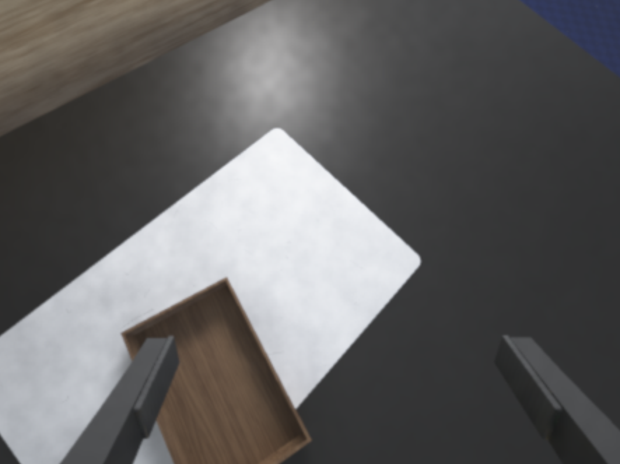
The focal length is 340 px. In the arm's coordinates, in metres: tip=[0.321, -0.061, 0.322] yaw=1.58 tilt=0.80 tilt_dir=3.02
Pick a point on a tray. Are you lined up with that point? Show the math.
Tray: pixel (220, 399)
Going straight down, the gripper lands at: (281, 346)
Gap right in the picture ≈ -0.062 m
Gap up in the picture ≈ -0.050 m
Picture right, in the arm's axes = (cos(yaw), sin(yaw)) = (cos(1.58), sin(1.58)) = (-0.009, 1.000)
Picture up, in the arm's axes = (-sin(yaw), cos(yaw)) = (-1.000, -0.009)
Move = gap right × picture right + gap up × picture up = -0.062 × (-0.009, 1.000) + (-0.050) × (-1.000, -0.009) = (0.051, -0.062) m
Target = tip + move = (0.321, -0.061) + (0.051, -0.062) = (0.372, -0.123) m
Distance to move = √(0.051² + (-0.062)²) = 0.080 m
Lined up (within 0.02 m)? 0.080 ≥ 0.02, so no
